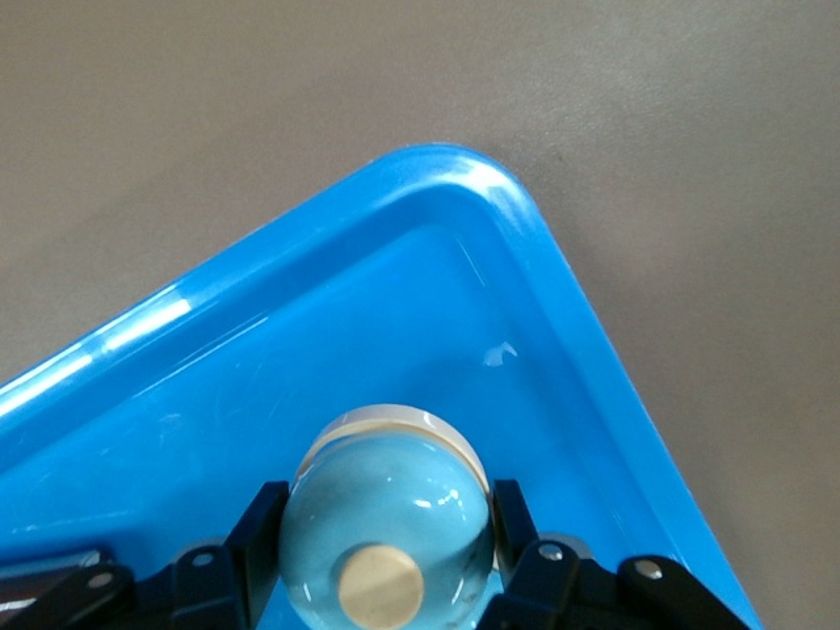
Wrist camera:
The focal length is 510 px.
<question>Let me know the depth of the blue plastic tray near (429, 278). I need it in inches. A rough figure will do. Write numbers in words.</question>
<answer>Eight inches</answer>
